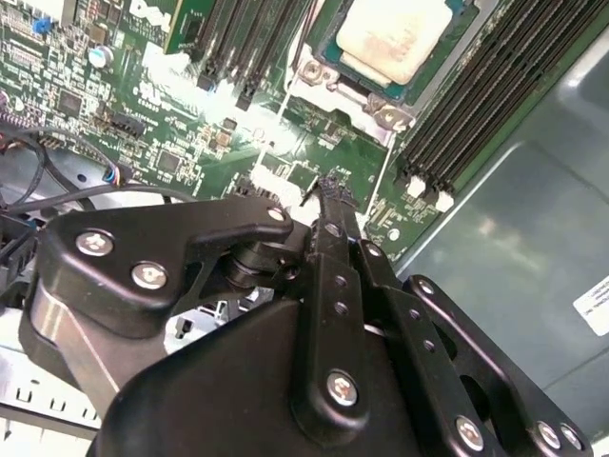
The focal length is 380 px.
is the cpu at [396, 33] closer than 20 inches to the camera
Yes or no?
Yes.

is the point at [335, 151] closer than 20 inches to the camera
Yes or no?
Yes.

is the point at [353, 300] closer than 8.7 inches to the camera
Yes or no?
Yes.

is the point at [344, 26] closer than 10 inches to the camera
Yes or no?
Yes.

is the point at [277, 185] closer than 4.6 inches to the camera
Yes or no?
No.

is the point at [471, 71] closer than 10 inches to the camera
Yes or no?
Yes.

